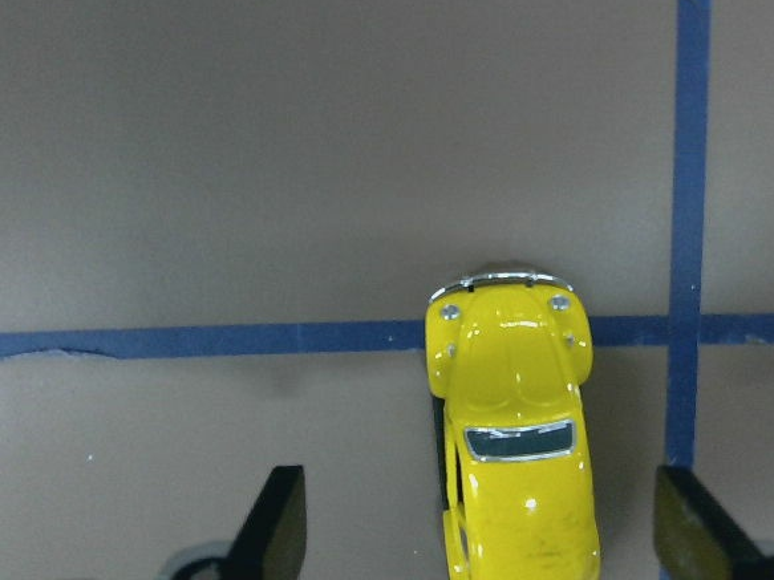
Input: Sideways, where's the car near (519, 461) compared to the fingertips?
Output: Right 1.1 cm
